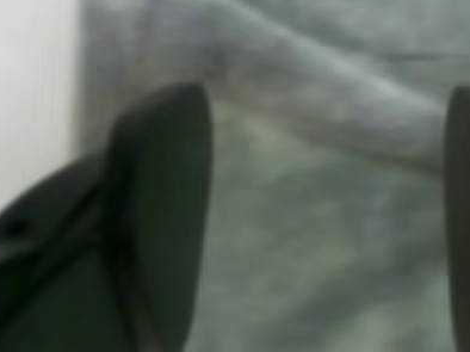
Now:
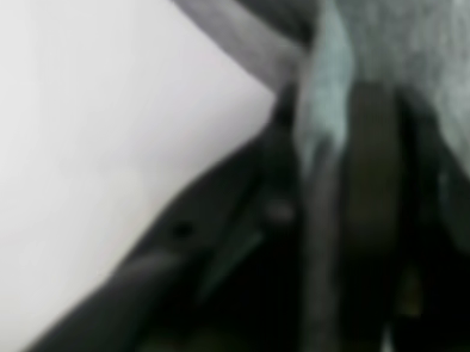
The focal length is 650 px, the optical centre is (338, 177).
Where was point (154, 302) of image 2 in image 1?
on the gripper
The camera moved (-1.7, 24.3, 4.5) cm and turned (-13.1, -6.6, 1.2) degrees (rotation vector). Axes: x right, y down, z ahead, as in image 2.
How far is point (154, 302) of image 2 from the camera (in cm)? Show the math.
In image 1: it moves with the camera, so can't triangulate
Depth ≈ 7.3 cm
